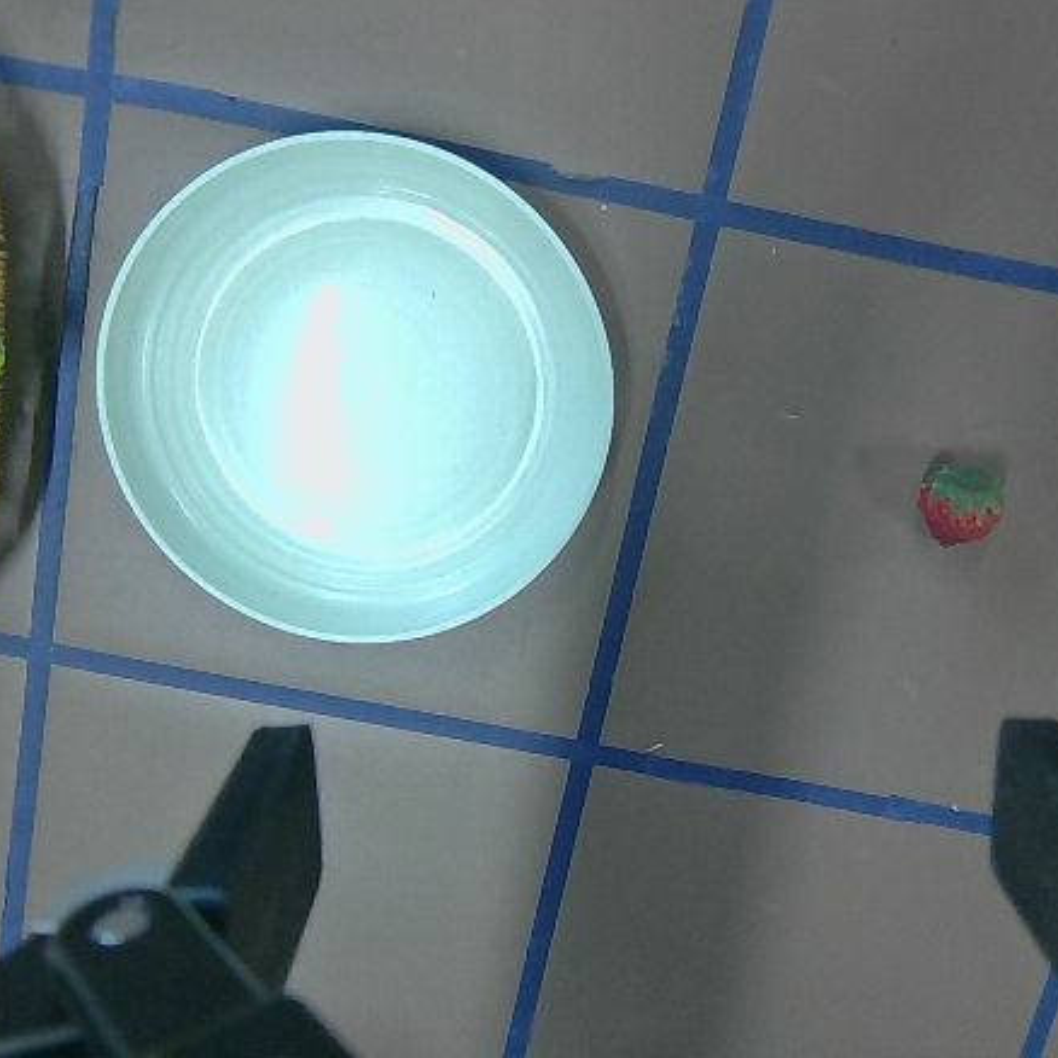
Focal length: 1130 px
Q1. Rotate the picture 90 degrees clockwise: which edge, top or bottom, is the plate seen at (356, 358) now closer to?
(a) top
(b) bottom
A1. a

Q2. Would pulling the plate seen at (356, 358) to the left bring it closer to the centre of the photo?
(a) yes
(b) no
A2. b

